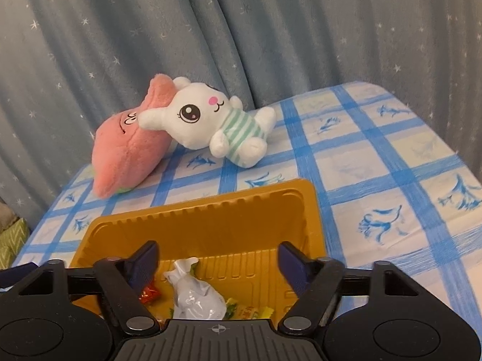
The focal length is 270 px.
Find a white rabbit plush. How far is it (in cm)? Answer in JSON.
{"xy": [200, 117], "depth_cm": 35.5}
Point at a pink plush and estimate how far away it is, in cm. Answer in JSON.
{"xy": [126, 153], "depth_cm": 41.7}
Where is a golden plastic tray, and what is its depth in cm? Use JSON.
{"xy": [233, 232], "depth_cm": 26.5}
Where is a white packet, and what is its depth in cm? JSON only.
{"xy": [196, 300], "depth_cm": 20.5}
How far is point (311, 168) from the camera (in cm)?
34.6
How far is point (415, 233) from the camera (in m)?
0.208
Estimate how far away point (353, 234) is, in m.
0.242
